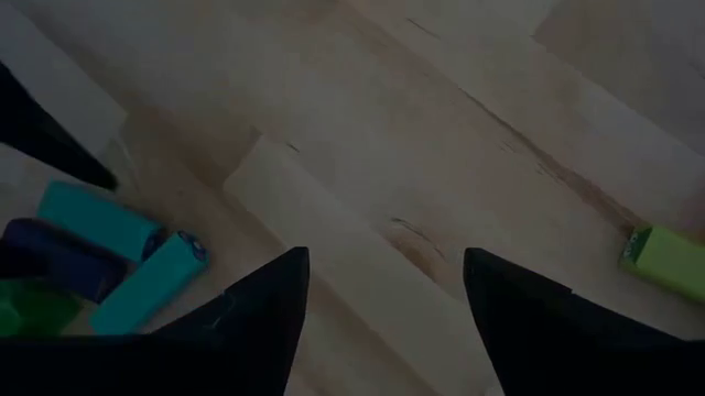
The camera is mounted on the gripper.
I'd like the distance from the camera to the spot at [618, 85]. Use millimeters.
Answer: The camera is 189 millimeters from the spot at [618, 85].
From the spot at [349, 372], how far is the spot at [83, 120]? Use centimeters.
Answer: Close to 23.4 centimeters.
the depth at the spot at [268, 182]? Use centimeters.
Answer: Roughly 21.3 centimeters from the viewpoint.
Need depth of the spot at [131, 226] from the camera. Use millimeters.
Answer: The spot at [131, 226] sits about 208 millimeters away.
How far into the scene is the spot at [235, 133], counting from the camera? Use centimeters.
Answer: I'd say 21.8 centimeters.
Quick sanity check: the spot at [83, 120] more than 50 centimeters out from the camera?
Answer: no
